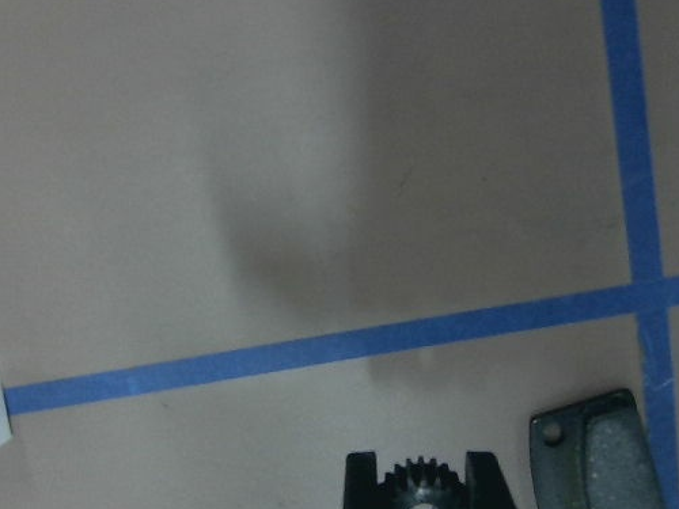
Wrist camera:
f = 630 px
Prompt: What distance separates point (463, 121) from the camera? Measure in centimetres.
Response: 17.2cm

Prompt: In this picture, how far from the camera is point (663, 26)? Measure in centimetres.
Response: 16.5cm

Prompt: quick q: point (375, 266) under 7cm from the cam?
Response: no

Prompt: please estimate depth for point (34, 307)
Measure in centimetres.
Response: 18.6cm

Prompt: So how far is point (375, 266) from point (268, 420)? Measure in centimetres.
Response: 5.8cm

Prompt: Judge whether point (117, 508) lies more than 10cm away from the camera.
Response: yes

